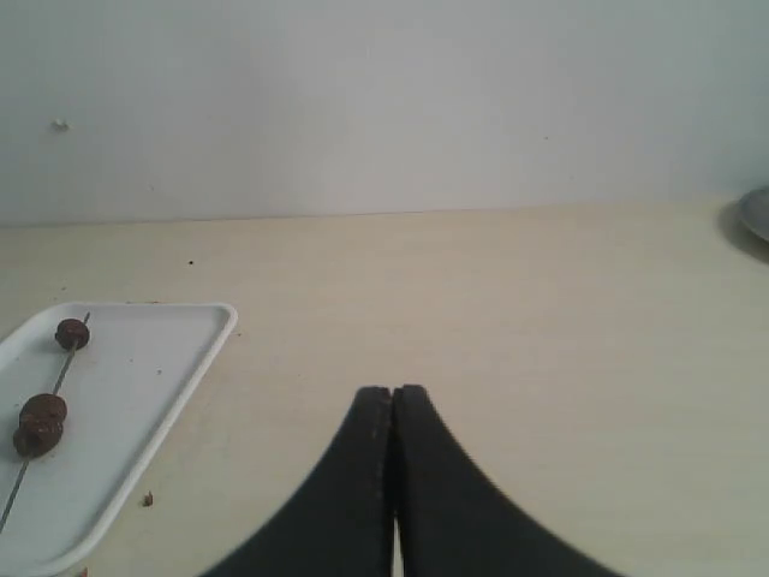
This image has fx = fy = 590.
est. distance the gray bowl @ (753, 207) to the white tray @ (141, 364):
0.585 m.
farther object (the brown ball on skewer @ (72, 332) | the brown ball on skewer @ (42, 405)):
The brown ball on skewer @ (72, 332).
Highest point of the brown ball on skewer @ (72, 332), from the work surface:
0.023 m.
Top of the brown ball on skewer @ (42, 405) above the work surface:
0.023 m.
